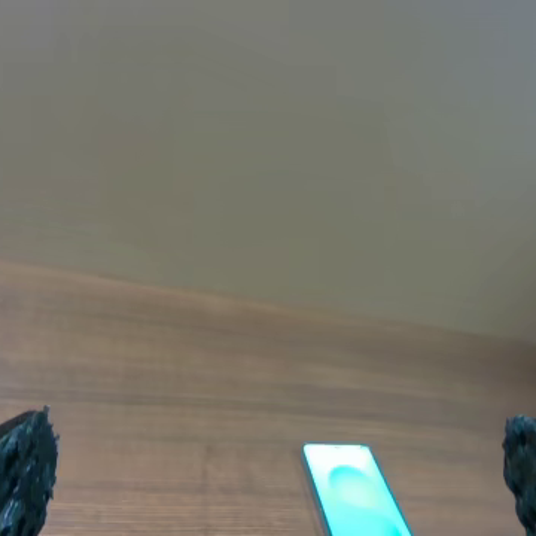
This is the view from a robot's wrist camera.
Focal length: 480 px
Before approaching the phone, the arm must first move 2.2 inches right and 10.6 inches down.
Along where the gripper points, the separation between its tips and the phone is 7.9 inches.
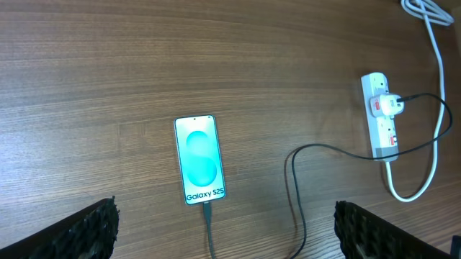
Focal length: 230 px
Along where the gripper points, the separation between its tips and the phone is 10.5 inches.
